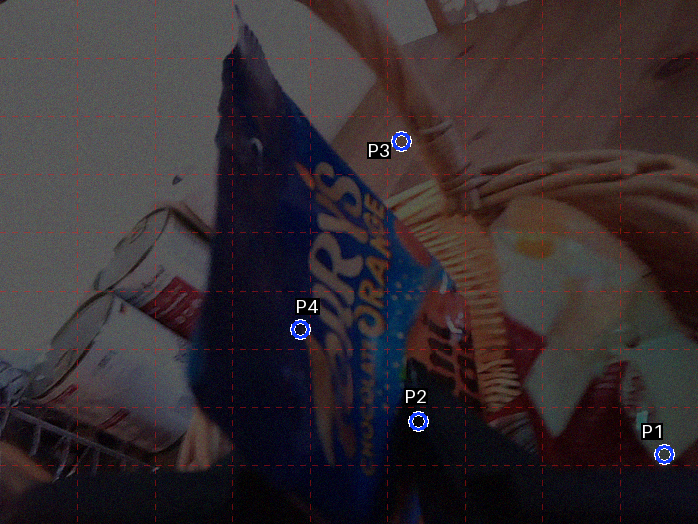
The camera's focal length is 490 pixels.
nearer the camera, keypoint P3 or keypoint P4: keypoint P4
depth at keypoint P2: 10.2 centimetres
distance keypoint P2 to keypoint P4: 3.5 centimetres
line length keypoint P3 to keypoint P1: 42.2 centimetres
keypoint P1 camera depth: 12.5 centimetres
